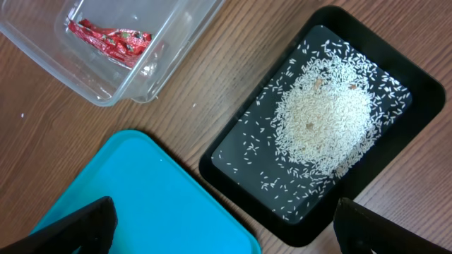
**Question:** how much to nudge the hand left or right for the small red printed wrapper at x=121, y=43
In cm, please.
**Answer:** 14.5 cm to the left

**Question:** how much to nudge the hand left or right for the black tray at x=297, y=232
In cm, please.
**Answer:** 10.7 cm to the right

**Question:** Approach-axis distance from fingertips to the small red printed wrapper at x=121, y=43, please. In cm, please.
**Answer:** 26.6 cm

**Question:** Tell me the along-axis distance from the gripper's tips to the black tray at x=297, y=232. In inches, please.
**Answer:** 6.6 in

